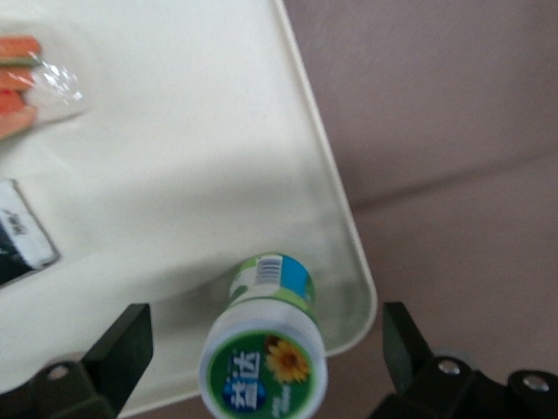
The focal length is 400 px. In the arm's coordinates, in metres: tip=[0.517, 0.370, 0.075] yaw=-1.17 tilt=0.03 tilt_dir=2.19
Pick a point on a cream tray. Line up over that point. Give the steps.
Cream tray: at (198, 75)
Where the gripper would land: (283, 244)
Error right in the image ≈ -0.044 m
Error up in the image ≈ 0.097 m
Image right, in the arm's axes = (cos(yaw), sin(yaw)) = (cos(-1.17), sin(-1.17)) = (0.390, -0.921)
Image up, in the arm's axes = (-sin(yaw), cos(yaw)) = (0.921, 0.390)
Move = error right · image right + error up · image up = -0.044 · (0.390, -0.921) + 0.097 · (0.921, 0.390) = (0.072, 0.078) m
Goal = tip + move = (0.517, 0.370) + (0.072, 0.078) = (0.589, 0.448) m
Length of the move = √(0.072² + 0.078²) = 0.106 m
Lined up already (within 0.02 m)? 0.106 ≥ 0.02, so no
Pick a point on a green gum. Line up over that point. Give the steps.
Green gum: at (267, 348)
Where the gripper would land: (283, 244)
Error right in the image ≈ -0.002 m
Error up in the image ≈ -0.018 m
Image right, in the arm's axes = (cos(yaw), sin(yaw)) = (cos(-1.17), sin(-1.17)) = (0.390, -0.921)
Image up, in the arm's axes = (-sin(yaw), cos(yaw)) = (0.921, 0.390)
Move = error right · image right + error up · image up = -0.002 · (0.390, -0.921) + (-0.018) · (0.921, 0.390) = (-0.017, -0.005) m
Goal = tip + move = (0.517, 0.370) + (-0.017, -0.005) = (0.500, 0.365) m
Length of the move = √((-0.017)² + (-0.005)²) = 0.018 m
Lined up already (within 0.02 m)? 0.018 < 0.02, so yes
